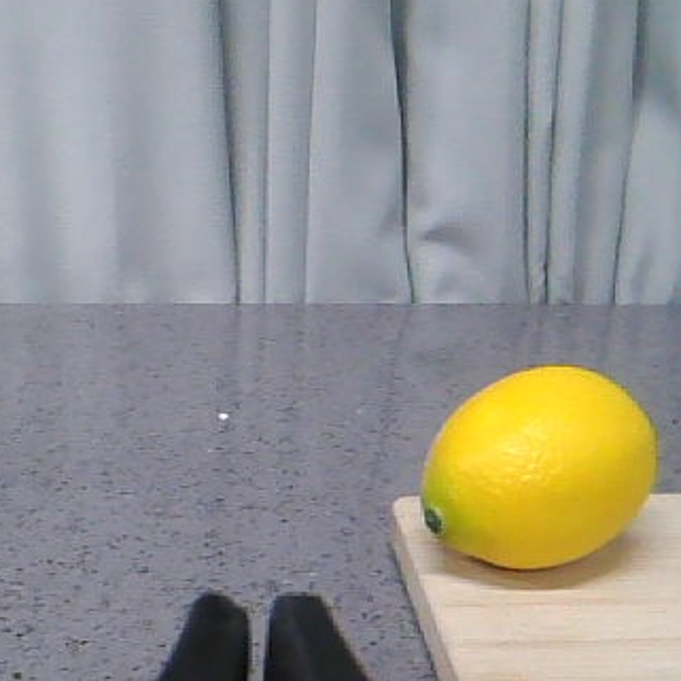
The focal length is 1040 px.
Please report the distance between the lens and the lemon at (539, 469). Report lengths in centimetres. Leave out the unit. 34
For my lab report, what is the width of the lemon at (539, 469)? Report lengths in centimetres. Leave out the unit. 8
